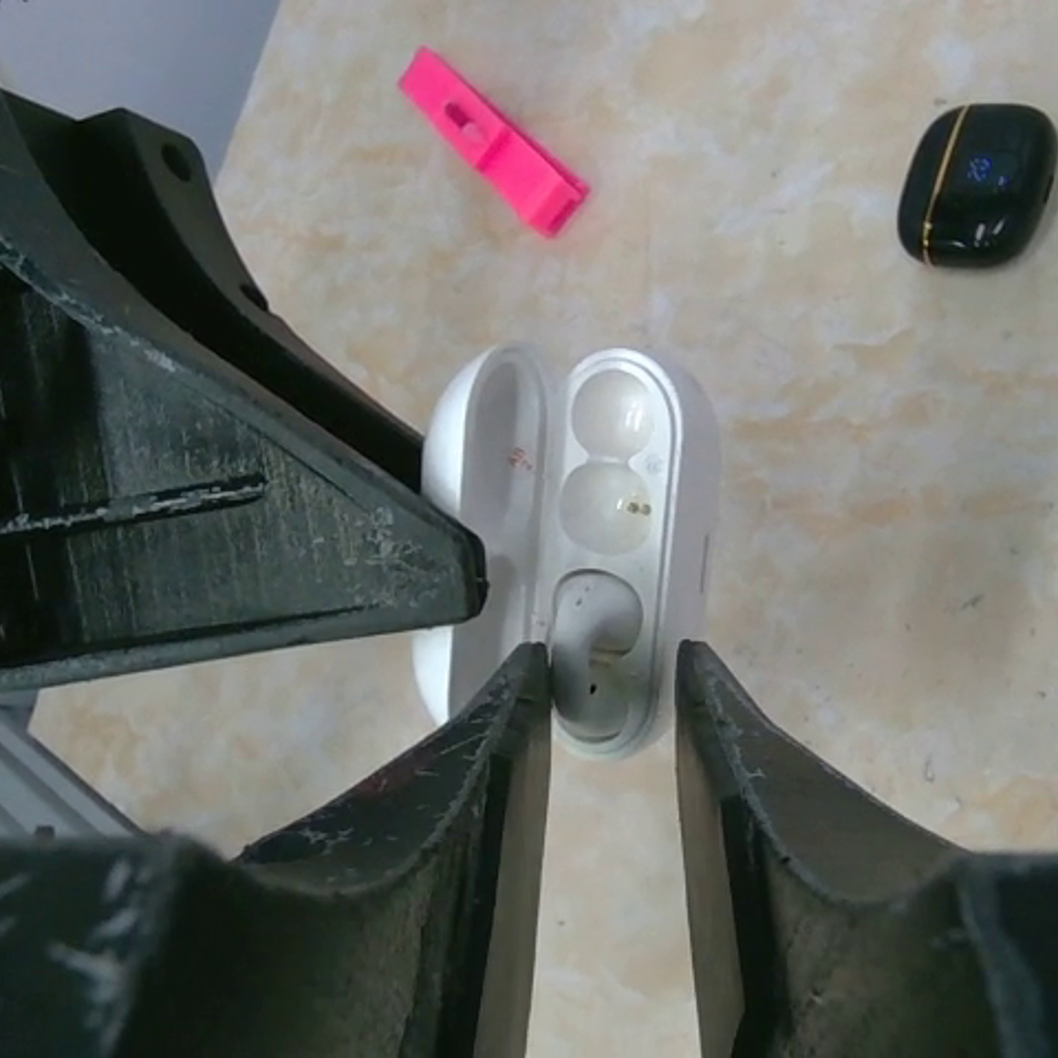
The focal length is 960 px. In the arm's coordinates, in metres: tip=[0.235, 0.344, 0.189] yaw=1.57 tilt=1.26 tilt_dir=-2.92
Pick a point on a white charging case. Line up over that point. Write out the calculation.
White charging case: at (571, 468)
Spot straight below the gripper: (617, 667)
Gap right in the image ≈ -0.001 m
Gap up in the image ≈ 0.030 m
Image right, in the arm's axes = (cos(yaw), sin(yaw)) = (cos(1.57), sin(1.57)) = (0.001, 1.000)
Image up, in the arm's axes = (-sin(yaw), cos(yaw)) = (-1.000, 0.001)
Move = gap right × image right + gap up × image up = -0.001 × (0.001, 1.000) + 0.030 × (-1.000, 0.001) = (-0.030, -0.001) m
New position = tip + move = (0.235, 0.344) + (-0.030, -0.001) = (0.205, 0.343) m
Length of the move = √((-0.030)² + (-0.001)²) = 0.030 m
Lined up already (within 0.02 m)? 0.030 ≥ 0.02, so no
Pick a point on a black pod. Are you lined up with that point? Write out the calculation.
Black pod: at (979, 181)
Spot straight below the gripper: (617, 667)
Gap right in the image ≈ 0.039 m
Gap up in the image ≈ 0.170 m
Image right, in the arm's axes = (cos(yaw), sin(yaw)) = (cos(1.57), sin(1.57)) = (0.001, 1.000)
Image up, in the arm's axes = (-sin(yaw), cos(yaw)) = (-1.000, 0.001)
Move = gap right × image right + gap up × image up = 0.039 × (0.001, 1.000) + 0.170 × (-1.000, 0.001) = (-0.170, 0.039) m
New position = tip + move = (0.235, 0.344) + (-0.170, 0.039) = (0.065, 0.383) m
Length of the move = √((-0.170)² + 0.039²) = 0.174 m
Lined up (within 0.02 m)? 0.174 ≥ 0.02, so no
